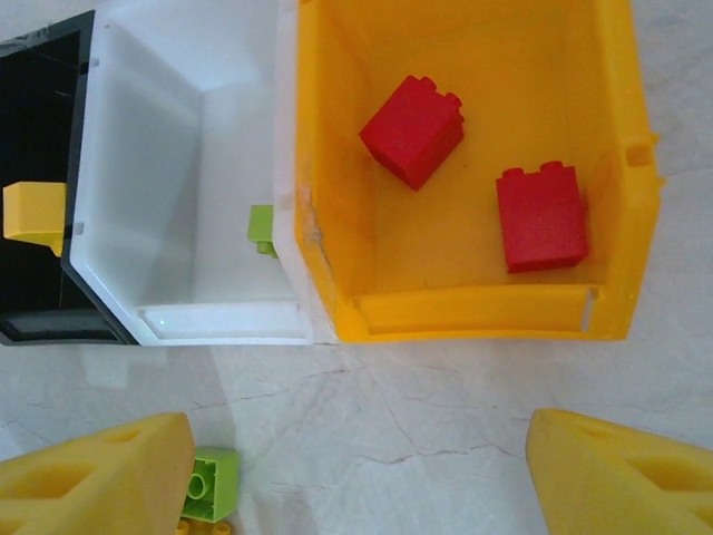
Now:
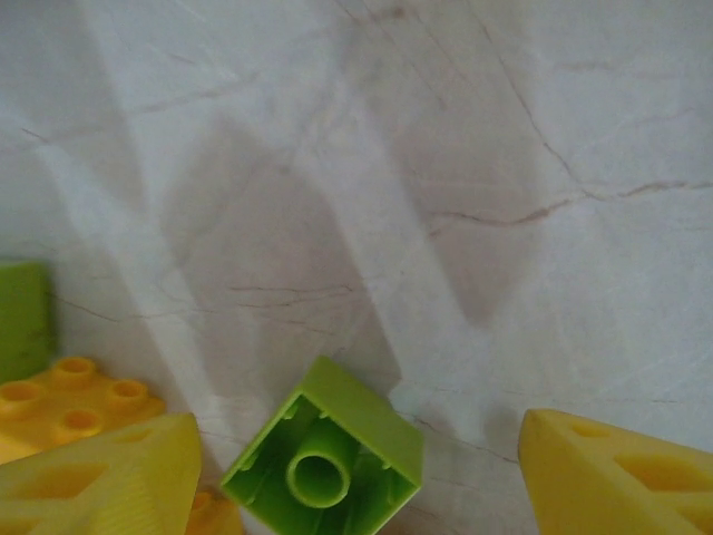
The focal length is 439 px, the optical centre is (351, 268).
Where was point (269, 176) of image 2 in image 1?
[290, 432]
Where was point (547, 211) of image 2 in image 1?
[403, 459]
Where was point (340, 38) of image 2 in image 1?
[320, 378]
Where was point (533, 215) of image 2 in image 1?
[397, 460]
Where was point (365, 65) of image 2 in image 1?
[330, 390]
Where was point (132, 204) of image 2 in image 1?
[233, 438]
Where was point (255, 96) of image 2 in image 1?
[287, 398]
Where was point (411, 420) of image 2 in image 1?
out of view
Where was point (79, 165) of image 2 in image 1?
[213, 419]
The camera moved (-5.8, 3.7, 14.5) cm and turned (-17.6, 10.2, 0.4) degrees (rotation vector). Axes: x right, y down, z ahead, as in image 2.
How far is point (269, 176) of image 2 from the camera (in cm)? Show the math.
Match in image 1: (290, 432)
Lens distortion: small
Corrected for the turn = (290, 432) rotated by (17.6, -10.2, -0.4) degrees = (214, 294)
Shift in y = 294 - 176 = 118 px
Pixels from centre = 294 - 268 = 26 px
Depth = (focal length * move down - pixels from centre * move ahead) / shift = (439 * 3.7 - 26 * 14.5) / 118 = (1624.3 - 377) / 118 = 1247.3 / 118 = 10.6 cm
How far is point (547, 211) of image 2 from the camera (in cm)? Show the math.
Match in image 1: (403, 459)
Lens distortion: small
Corrected for the turn = (403, 459) rotated by (17.6, -10.2, -0.4) degrees = (324, 313)
Shift in x = 324 - 547 = -223 px
Pixels from centre = 324 - 351 = -27 px
Depth = (focal length * move right - pixels from centre * move ahead) / shift = (439 * (-5.8) - (-27) * 14.5) / (-223) = (-2546.2 - (-391.5)) / (-223) = -2154.7 / (-223) = 9.7 cm
